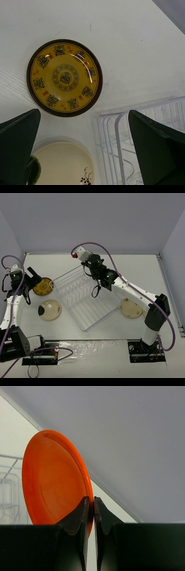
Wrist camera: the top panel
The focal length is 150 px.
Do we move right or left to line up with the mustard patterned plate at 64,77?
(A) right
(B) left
B
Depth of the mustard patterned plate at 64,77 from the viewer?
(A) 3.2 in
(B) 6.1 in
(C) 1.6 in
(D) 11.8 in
D
